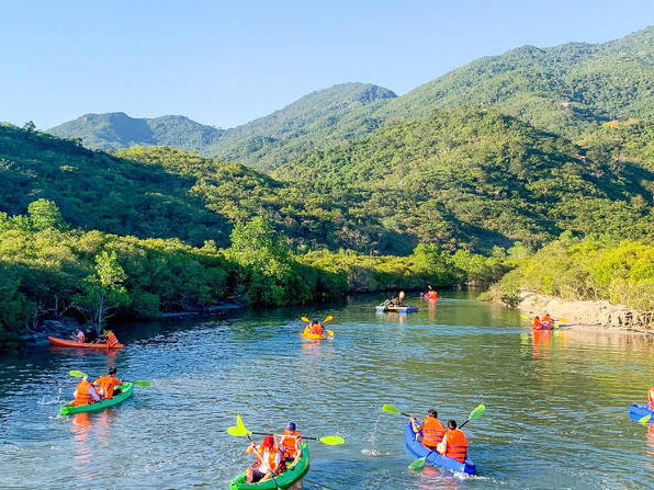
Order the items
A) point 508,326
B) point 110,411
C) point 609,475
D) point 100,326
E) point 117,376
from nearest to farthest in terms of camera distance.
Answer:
1. point 609,475
2. point 110,411
3. point 117,376
4. point 100,326
5. point 508,326

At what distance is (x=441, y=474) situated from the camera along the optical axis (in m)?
25.3

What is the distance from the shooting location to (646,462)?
27225 mm

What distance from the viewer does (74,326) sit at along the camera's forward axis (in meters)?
62.7

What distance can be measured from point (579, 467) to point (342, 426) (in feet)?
32.4

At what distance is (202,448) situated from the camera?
28.1 meters

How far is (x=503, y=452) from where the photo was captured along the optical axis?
28.1 meters

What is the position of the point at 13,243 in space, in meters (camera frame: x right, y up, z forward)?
(-26.18, 0.07, 60.05)

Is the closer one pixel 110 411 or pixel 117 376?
pixel 110 411

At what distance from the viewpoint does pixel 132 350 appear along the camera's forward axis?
54.1 metres

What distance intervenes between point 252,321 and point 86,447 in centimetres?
4785

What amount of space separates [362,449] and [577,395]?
16.0 meters

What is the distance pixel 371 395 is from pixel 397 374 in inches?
257

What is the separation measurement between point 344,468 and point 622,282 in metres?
52.2

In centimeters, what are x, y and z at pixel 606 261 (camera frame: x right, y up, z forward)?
(2907, -174, 7721)

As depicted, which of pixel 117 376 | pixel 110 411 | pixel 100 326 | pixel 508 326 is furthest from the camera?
pixel 508 326

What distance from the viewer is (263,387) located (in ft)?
133

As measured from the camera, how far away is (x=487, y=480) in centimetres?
2473

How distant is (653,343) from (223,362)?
1357 inches

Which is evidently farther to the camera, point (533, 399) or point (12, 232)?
point (12, 232)

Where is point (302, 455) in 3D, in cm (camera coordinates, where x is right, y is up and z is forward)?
(-86, -722, 2501)

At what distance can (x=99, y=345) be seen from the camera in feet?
176

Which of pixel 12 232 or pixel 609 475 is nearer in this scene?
pixel 609 475
